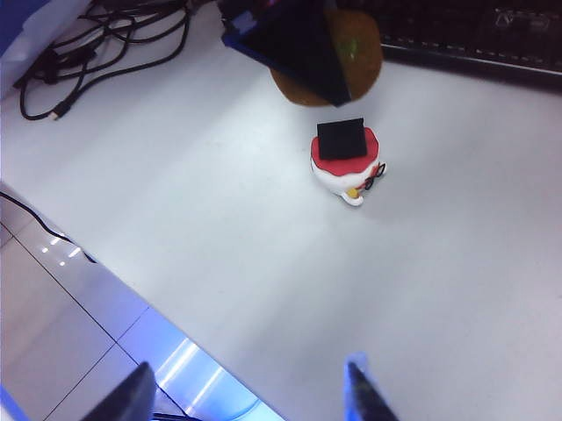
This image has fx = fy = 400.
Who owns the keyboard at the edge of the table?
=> The photo can't show who owns it.
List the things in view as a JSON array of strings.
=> ["pale tabletop", "red and white object with a black square on top", "rounded brown object", "dark angular piece", "black cables", "black keyboard", "tiled floor", "blurry gripper tips"]
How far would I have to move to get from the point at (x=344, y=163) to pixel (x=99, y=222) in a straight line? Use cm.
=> 22.9 centimetres
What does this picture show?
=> It shows a pale tabletop with a small red and white object that has a black square on top, a rounded brown object partly hidden by a dark piece, a black cable and part of a black keyboard, with a shiny tiled floor below.
